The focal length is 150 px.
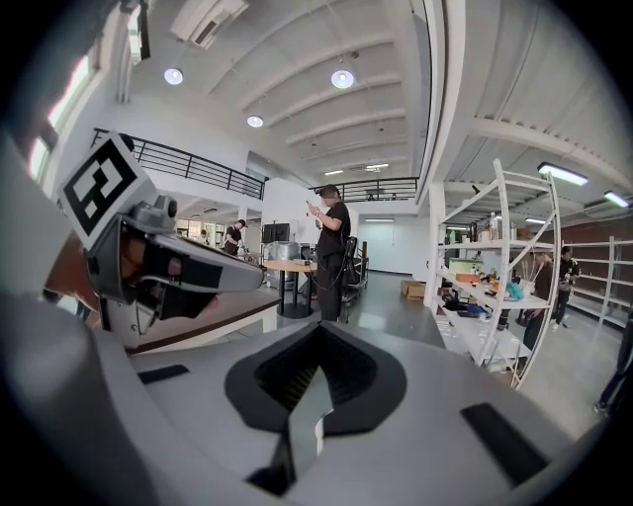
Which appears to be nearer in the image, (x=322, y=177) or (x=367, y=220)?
(x=367, y=220)

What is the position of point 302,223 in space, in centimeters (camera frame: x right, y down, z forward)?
(-50.5, -92.7, 464.9)

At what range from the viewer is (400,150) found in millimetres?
5096

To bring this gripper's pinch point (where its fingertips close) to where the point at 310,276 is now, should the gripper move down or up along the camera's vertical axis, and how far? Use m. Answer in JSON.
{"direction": "down", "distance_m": 0.277}

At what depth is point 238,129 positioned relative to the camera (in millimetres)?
4351

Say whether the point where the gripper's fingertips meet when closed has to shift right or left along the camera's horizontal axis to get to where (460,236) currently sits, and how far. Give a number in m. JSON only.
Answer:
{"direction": "right", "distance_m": 1.864}

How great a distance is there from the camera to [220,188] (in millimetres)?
4633

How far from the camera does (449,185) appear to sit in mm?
2346

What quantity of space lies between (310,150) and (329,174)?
174.0cm

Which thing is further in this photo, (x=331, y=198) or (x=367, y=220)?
(x=367, y=220)

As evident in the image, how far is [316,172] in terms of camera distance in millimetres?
7886

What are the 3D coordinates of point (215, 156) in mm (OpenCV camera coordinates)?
(-3611, -3399, 4186)

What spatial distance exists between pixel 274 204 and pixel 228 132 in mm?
3316

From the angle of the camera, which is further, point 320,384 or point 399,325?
point 399,325

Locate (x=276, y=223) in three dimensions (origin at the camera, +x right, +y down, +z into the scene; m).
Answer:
(-1.419, -1.009, 4.989)

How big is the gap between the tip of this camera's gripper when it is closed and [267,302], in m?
0.67

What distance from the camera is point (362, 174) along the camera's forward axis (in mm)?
7126

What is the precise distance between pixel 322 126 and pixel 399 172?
4063mm

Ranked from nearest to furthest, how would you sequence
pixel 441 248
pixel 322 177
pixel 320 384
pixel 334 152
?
pixel 320 384 < pixel 441 248 < pixel 334 152 < pixel 322 177

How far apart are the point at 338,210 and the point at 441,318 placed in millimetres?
2469

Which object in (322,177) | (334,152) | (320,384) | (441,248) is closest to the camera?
(320,384)

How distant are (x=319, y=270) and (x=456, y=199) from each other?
3726 mm

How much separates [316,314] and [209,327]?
188.2 cm

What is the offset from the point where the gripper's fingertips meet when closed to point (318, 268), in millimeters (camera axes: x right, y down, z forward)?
(13, 116, 1629)

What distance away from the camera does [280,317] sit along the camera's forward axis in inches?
78.82

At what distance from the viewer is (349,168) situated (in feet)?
22.23

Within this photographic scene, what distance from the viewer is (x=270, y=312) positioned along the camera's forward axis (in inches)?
27.52
